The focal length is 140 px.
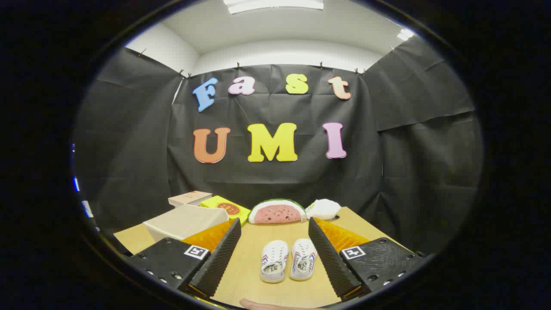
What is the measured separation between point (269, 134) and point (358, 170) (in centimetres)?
72.2

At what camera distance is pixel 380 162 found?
0.88 m

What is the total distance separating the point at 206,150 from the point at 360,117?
123.1cm

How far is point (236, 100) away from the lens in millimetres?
974

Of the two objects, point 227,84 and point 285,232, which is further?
point 227,84

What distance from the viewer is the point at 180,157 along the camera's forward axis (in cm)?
91.5

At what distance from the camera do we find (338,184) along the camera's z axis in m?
0.94

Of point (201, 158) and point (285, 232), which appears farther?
point (201, 158)

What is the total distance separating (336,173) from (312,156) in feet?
0.78

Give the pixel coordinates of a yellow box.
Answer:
(226, 207)

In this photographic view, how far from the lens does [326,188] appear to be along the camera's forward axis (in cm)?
94.0

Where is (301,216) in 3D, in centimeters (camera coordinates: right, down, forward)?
(10.6, 33.0, 62.5)

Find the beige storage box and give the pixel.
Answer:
(183, 221)

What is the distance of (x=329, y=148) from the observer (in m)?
0.94

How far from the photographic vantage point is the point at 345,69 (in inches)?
37.31

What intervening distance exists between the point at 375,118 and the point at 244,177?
1163 mm

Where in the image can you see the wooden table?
[254,275]

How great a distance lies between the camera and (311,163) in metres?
0.94

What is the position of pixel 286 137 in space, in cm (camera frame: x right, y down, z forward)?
(4.5, -17.0, 95.6)

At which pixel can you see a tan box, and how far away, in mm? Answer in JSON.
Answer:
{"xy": [189, 198], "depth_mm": 636}

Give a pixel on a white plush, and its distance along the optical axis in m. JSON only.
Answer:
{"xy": [323, 209], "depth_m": 0.609}

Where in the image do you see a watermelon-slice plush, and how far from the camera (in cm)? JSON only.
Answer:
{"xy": [276, 212], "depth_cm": 61.1}
